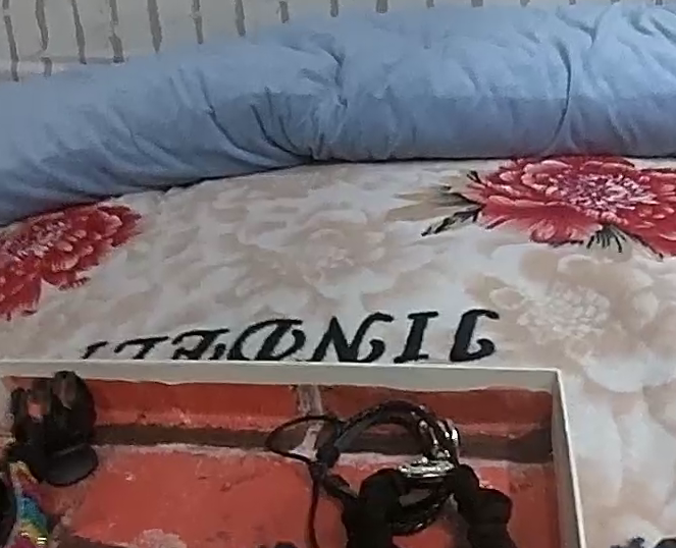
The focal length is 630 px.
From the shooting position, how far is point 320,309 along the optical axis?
1.326 feet

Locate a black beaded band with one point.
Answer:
[434,530]

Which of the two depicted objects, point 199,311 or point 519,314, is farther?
point 199,311

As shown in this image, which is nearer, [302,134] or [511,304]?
[511,304]

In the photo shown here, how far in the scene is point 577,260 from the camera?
40.2 centimetres

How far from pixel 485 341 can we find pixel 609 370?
0.245ft

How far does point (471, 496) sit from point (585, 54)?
57.7 cm

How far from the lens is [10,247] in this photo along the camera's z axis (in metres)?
0.64

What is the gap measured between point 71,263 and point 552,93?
1.683ft

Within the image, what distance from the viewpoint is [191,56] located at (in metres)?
0.77

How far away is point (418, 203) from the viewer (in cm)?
56.3

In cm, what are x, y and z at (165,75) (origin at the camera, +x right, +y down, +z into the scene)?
(-21.8, -24.6, 73.0)

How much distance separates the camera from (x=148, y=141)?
700mm

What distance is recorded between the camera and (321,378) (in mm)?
302

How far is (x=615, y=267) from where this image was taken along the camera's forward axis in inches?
15.22

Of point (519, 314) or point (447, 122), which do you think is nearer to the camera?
point (519, 314)

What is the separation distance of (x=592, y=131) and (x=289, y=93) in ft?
1.07

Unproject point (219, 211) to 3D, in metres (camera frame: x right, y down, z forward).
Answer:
(-0.117, -0.063, 0.613)
